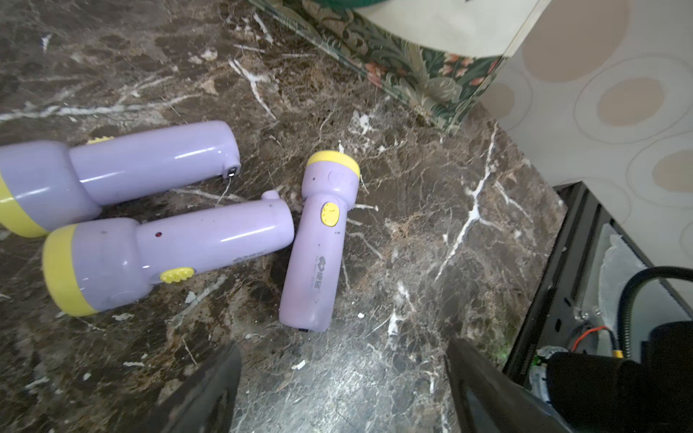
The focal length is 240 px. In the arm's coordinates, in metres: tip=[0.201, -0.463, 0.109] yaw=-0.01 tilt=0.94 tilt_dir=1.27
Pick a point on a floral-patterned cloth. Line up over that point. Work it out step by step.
Floral-patterned cloth: pixel (439, 82)
Spot straight below the gripper: (296, 342)
Offset right in the image ≈ 0.132 m
Offset up in the image ≈ 0.244 m
Image right, in the arm's axes = (cos(yaw), sin(yaw)) = (cos(-0.01), sin(-0.01)) = (1.000, -0.010)
Image up, in the arm's axes = (-sin(yaw), cos(yaw)) = (0.010, 1.000)
Move = offset right × image right + offset up × image up = 0.132 × (1.000, -0.010) + 0.244 × (0.010, 1.000) = (0.134, 0.243) m
New position = tip + move = (0.201, -0.463) + (0.134, 0.243) = (0.335, -0.220) m
Distance to move = √(0.134² + 0.243²) = 0.277 m
Lined up to begin with (within 0.02 m)? 0.277 ≥ 0.02, so no
